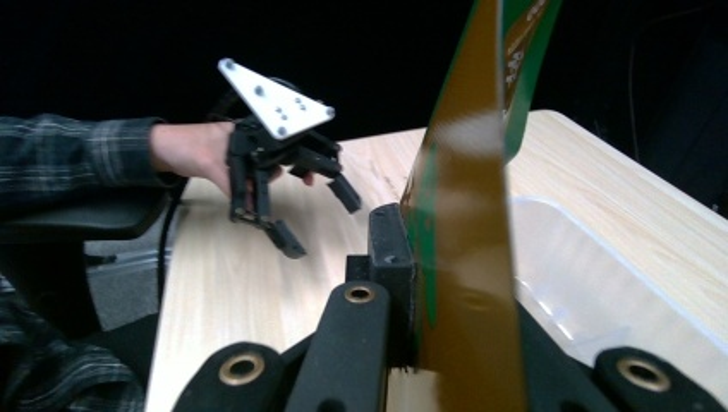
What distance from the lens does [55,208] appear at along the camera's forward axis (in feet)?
1.214

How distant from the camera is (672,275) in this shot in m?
0.358

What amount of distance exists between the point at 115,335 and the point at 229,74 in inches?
12.74

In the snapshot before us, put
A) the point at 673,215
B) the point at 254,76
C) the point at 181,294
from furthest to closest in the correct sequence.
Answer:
the point at 673,215
the point at 181,294
the point at 254,76

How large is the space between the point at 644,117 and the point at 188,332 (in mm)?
1494

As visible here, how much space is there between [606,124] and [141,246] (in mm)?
1719

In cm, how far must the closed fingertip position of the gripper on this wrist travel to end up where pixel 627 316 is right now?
23.6

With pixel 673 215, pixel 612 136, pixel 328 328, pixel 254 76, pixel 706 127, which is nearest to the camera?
pixel 328 328

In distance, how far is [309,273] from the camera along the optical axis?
37.0 centimetres

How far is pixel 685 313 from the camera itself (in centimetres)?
22.2

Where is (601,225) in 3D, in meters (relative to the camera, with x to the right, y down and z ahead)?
(0.266, 0.022, 0.413)

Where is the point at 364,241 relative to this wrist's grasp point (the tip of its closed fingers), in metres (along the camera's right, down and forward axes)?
(-0.007, 0.031, 0.290)

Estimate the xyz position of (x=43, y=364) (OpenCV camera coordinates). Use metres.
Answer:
(-0.291, 0.145, 0.338)

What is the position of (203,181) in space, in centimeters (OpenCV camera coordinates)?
(-21.4, -3.3, 49.9)

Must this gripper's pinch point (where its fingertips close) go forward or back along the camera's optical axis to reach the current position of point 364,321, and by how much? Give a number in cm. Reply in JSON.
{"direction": "back", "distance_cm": 4.9}

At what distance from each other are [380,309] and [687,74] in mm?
1518

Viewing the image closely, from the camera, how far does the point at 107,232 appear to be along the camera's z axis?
0.366 meters

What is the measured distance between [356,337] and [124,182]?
0.396 m

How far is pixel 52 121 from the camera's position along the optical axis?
36.2 cm

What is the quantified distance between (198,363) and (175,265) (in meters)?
0.122

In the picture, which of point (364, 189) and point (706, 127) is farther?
point (706, 127)

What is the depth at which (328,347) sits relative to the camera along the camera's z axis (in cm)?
5.8

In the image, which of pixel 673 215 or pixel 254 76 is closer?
pixel 254 76

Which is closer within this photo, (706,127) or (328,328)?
(328,328)

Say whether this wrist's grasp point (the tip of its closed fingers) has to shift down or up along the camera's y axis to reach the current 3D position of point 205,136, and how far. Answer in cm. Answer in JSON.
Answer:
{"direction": "up", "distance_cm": 7.1}

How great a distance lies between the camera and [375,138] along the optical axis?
0.574 metres

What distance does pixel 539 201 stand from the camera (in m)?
0.306
